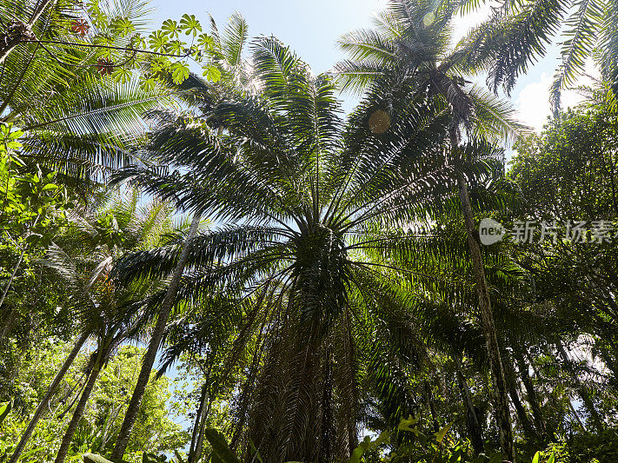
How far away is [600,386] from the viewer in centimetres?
1345

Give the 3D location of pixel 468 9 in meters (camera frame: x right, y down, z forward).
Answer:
(3.58, -5.01, 8.97)

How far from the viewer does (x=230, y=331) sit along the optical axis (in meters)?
8.37

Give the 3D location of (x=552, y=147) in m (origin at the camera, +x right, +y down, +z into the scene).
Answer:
(5.65, -1.96, 9.18)

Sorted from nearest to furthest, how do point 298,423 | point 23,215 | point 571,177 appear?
point 23,215 → point 298,423 → point 571,177

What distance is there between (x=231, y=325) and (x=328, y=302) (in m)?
3.09

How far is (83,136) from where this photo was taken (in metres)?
7.27

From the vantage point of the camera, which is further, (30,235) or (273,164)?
(273,164)

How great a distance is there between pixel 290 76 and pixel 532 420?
14707mm

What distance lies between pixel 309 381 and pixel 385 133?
174 inches

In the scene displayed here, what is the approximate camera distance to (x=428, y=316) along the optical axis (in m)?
8.43

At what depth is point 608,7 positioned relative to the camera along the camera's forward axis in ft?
24.3

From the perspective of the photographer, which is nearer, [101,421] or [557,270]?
[557,270]

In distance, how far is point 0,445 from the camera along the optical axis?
8.77 metres

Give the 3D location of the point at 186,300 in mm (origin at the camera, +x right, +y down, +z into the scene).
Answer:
(-2475, 1408, 8296)

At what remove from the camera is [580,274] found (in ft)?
27.9

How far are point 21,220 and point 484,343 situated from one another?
25.7 ft

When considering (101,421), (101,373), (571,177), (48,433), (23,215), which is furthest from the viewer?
(101,421)

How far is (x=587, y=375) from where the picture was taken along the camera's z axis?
14.3 metres

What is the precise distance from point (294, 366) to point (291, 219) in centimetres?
325

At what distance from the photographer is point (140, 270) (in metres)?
8.06

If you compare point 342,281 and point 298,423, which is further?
point 342,281

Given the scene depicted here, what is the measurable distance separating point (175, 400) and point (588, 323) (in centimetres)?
1846
